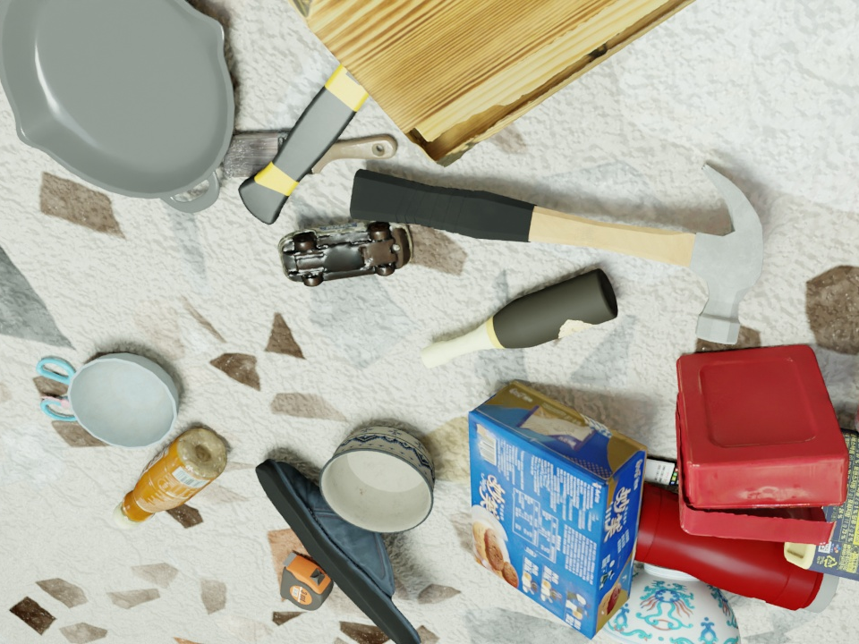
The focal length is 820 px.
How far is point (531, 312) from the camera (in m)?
0.704
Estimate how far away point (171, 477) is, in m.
0.858
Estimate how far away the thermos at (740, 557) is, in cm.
80.9
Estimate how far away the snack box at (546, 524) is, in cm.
78.1
